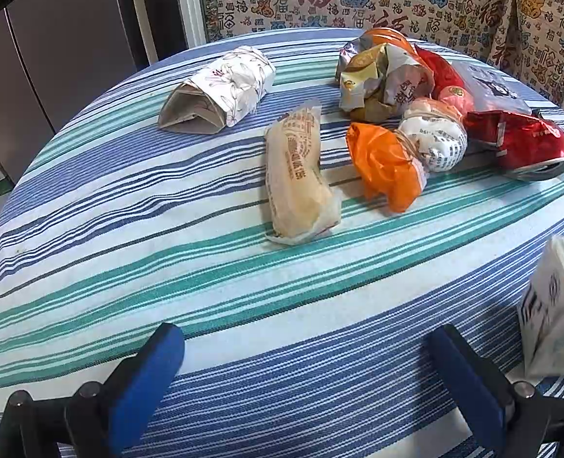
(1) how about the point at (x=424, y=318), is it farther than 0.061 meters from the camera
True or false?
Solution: true
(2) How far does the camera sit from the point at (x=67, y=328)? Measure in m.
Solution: approx. 0.118 meters
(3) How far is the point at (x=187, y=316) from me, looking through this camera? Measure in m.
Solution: approx. 0.121 meters
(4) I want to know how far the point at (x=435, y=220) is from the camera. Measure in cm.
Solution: approx. 14.1 centimeters
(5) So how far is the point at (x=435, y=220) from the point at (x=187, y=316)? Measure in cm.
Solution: approx. 12.9 centimeters
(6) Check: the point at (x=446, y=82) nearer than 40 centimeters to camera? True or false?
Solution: true
